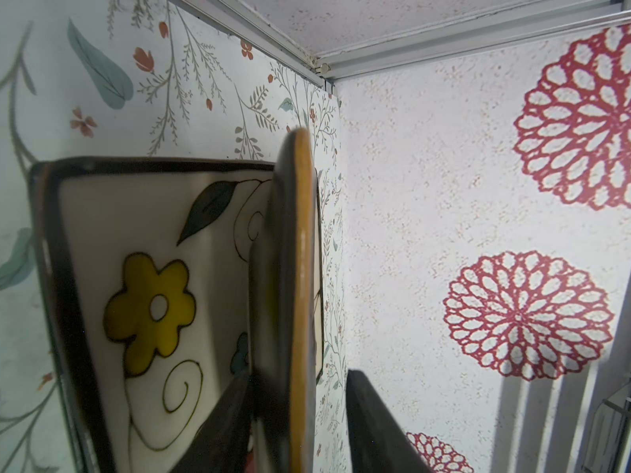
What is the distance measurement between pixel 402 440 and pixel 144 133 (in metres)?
0.172

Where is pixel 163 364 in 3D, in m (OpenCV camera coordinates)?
(-0.071, 0.056, 0.120)

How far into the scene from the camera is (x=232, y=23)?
0.211 m

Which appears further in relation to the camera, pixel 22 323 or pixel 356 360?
pixel 356 360

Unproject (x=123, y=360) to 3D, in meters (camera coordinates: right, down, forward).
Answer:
(-0.074, 0.045, 0.098)

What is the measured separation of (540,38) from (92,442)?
1.773 feet

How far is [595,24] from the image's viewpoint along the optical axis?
33.1 cm

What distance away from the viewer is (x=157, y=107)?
0.485ft

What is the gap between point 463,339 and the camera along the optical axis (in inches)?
19.15

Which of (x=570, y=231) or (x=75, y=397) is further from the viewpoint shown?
(x=570, y=231)

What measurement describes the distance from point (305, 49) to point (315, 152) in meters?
0.168

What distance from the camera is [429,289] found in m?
0.490

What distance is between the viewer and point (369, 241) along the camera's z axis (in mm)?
511

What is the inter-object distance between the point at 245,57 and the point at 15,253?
19.6 centimetres

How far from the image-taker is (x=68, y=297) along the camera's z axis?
8.0cm

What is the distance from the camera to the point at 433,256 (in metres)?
0.473

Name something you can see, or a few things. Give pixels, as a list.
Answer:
- dark brown plate [271,287]

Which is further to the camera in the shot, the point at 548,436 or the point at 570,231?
the point at 548,436
